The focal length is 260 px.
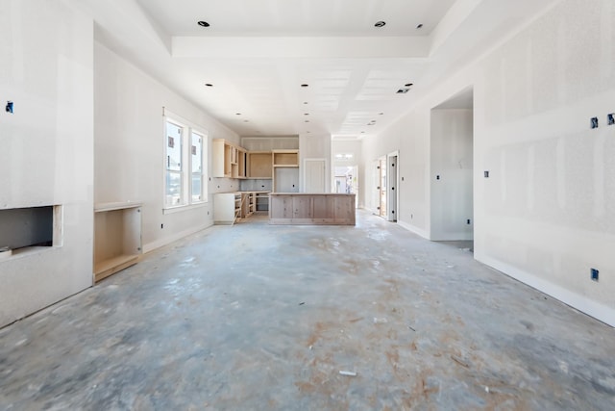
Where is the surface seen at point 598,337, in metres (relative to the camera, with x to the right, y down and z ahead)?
(2.21, 1.00, 2.00)

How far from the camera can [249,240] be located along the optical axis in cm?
555

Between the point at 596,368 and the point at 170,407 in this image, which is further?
the point at 596,368

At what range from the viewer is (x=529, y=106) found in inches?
120

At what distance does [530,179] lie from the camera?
3070 mm

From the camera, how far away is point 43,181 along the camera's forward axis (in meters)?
2.45

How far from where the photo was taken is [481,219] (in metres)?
3.96

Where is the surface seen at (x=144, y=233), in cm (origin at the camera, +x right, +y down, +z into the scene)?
(-279, 48, 451)

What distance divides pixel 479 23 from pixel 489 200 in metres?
2.26

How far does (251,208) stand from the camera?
10328 mm

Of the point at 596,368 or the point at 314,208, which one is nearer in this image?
the point at 596,368

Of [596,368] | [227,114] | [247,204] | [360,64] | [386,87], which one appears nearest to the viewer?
[596,368]

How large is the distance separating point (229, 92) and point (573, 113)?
532cm

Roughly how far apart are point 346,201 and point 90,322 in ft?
20.4

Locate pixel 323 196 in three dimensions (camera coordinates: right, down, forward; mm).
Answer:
(462, -252, 7656)

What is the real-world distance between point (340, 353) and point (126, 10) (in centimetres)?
408

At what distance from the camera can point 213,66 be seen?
4.24 m

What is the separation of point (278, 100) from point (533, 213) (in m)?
5.06

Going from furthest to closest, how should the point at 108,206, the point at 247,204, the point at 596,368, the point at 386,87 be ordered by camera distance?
the point at 247,204
the point at 386,87
the point at 108,206
the point at 596,368

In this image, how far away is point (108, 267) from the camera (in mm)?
3324

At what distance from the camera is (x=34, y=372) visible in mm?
1593

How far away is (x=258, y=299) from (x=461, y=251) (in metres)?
3.70

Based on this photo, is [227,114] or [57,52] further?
[227,114]
